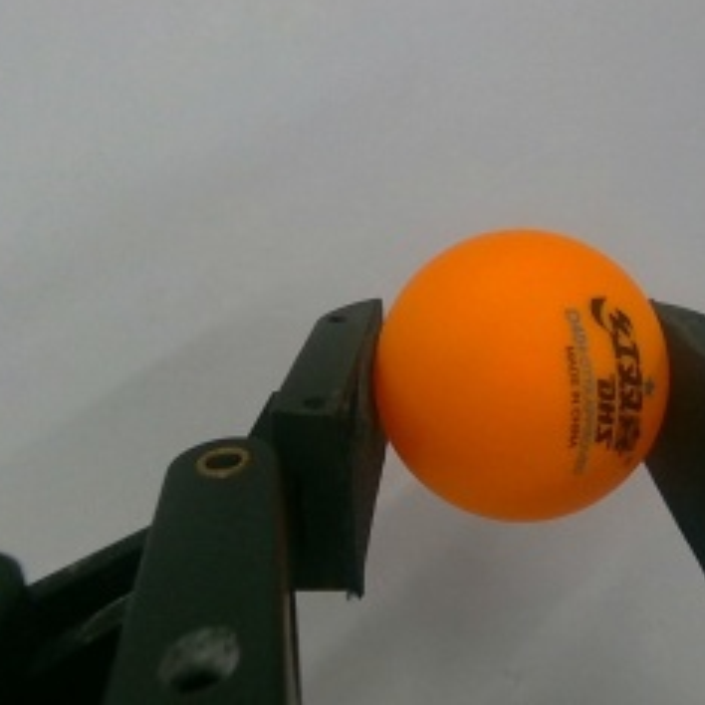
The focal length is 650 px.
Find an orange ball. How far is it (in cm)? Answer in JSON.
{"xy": [521, 362], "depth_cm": 8.2}
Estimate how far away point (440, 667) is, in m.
0.132
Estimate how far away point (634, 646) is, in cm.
13.9
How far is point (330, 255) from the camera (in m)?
0.171
